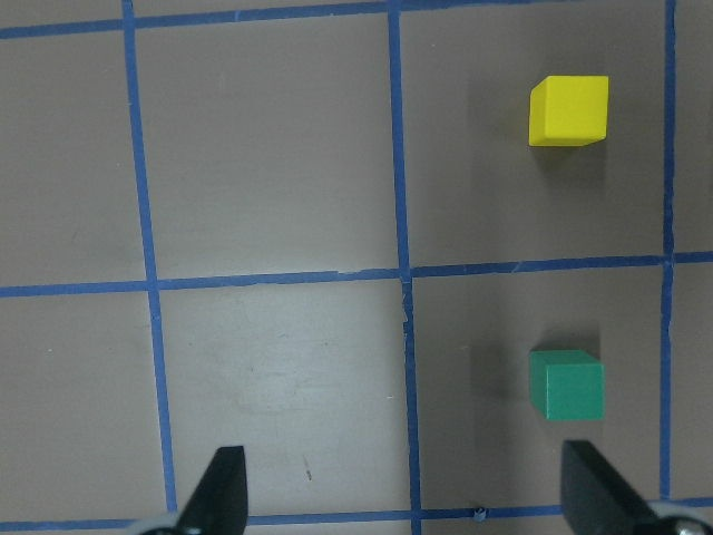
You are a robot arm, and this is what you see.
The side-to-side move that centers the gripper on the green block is 15.9 cm to the right.
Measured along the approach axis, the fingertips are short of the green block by 27.2 cm.
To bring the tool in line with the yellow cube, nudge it right.
